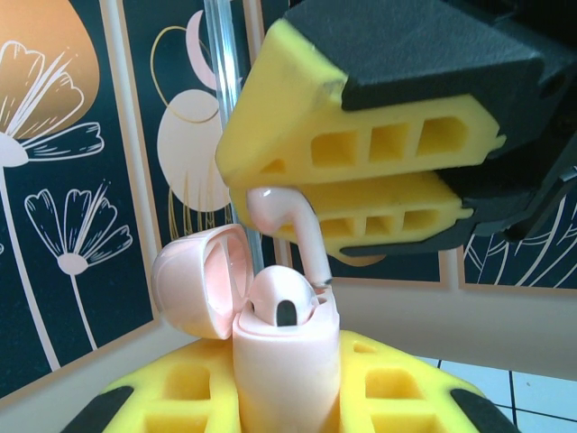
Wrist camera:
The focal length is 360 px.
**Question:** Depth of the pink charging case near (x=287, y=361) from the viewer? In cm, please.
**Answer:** The z-distance from the camera to the pink charging case near (x=287, y=361) is 6.0 cm.

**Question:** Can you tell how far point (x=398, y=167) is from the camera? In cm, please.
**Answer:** Point (x=398, y=167) lies at roughly 8.2 cm from the camera.

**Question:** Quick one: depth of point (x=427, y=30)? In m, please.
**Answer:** Seen from the camera, point (x=427, y=30) lies at a depth of 0.072 m.

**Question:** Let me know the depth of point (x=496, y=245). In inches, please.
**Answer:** The camera is separated from point (x=496, y=245) by 23.5 in.

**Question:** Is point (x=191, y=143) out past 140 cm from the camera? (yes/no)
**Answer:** No

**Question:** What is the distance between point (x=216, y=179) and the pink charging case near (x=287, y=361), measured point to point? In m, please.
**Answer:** From point (x=216, y=179) to the pink charging case near (x=287, y=361) it is 0.741 m.

